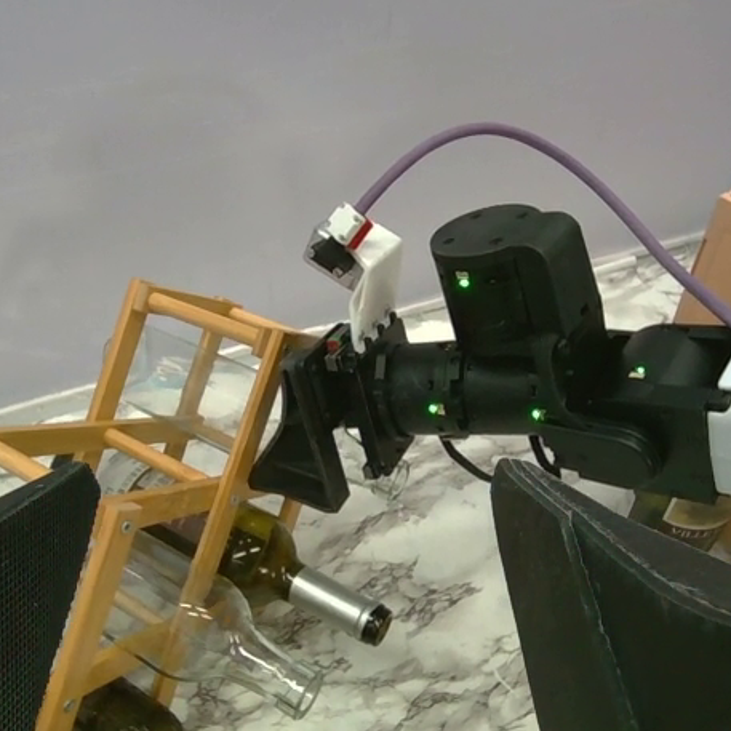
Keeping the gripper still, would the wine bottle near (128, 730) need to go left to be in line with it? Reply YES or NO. NO
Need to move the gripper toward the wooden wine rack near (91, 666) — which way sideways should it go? Left
